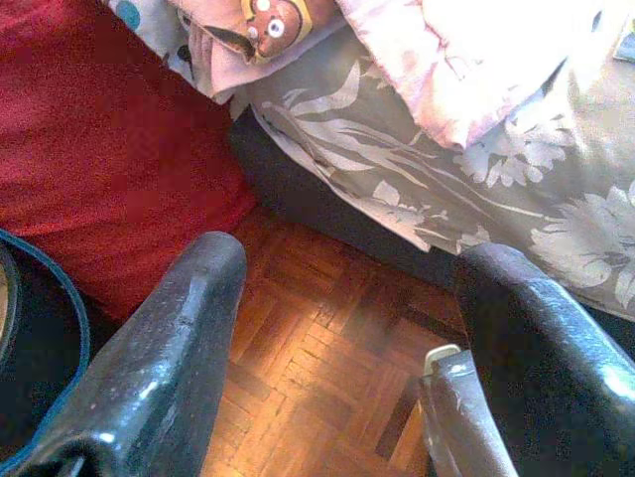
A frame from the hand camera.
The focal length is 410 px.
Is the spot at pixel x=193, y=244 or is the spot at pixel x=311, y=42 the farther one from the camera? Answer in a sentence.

The spot at pixel x=311, y=42 is the farther one.

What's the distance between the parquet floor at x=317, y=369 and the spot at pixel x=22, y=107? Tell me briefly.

Straight line: 525 mm.

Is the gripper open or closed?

Open

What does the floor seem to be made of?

Wood

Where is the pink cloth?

The pink cloth is on the bed with the floral cover.

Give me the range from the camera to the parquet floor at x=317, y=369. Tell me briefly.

About 655 mm.

